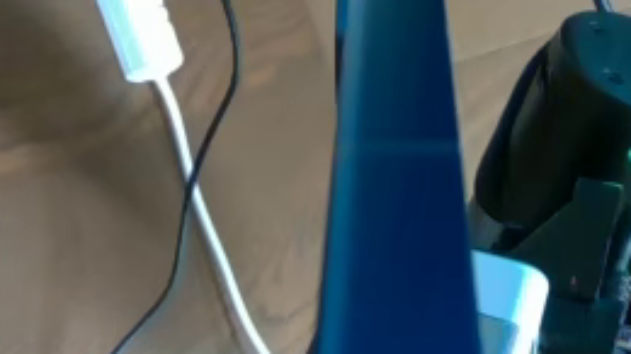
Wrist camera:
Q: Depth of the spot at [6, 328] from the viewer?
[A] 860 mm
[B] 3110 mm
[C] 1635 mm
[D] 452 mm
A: [D]
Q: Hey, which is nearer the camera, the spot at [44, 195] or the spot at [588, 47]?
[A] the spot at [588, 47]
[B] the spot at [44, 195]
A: [A]
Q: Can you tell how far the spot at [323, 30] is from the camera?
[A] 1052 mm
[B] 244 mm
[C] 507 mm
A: [A]
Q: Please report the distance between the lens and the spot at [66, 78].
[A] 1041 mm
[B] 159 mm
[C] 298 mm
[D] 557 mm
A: [D]
